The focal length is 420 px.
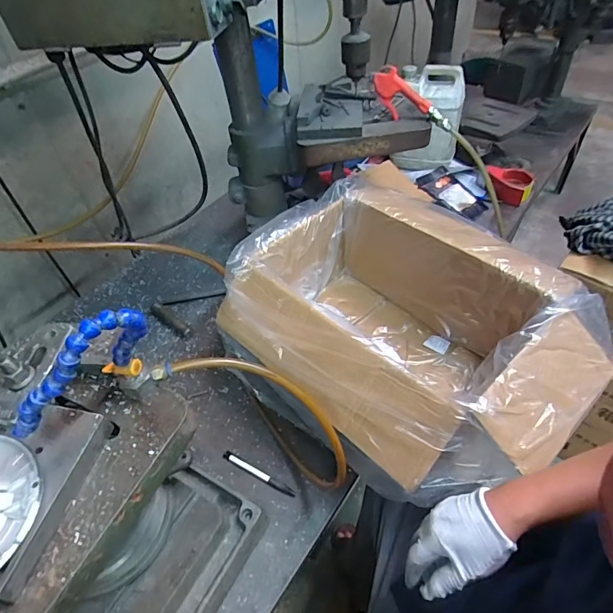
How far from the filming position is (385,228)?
31.10 inches

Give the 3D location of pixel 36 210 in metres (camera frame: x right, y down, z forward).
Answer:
(-0.654, -0.231, 1.014)

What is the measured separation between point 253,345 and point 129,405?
263 mm

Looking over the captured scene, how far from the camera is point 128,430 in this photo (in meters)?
0.418

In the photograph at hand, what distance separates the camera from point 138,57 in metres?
0.681

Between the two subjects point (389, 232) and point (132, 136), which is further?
point (132, 136)

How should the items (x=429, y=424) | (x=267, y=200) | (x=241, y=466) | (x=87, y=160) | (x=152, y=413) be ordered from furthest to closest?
(x=87, y=160) > (x=267, y=200) > (x=241, y=466) > (x=429, y=424) > (x=152, y=413)

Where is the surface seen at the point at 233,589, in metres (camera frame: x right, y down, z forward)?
(-0.103, 0.398, 0.589)

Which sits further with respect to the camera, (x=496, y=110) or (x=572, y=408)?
(x=496, y=110)

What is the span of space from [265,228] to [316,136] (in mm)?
199

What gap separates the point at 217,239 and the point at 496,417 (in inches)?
33.76

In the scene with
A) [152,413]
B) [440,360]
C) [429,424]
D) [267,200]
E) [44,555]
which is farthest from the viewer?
[267,200]

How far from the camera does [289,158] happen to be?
84.7 centimetres

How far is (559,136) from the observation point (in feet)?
5.508

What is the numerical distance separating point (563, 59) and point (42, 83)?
1644 mm

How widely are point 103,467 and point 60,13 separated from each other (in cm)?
58.6

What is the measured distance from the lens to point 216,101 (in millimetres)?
1382

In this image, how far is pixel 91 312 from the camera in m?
0.993

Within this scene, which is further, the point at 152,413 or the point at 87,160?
the point at 87,160

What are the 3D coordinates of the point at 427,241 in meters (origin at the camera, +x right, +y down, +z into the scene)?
(0.211, -0.114, 0.732)

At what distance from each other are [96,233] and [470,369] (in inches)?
40.68

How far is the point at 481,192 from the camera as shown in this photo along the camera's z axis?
1140 millimetres

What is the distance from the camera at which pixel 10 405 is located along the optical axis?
15.80 inches
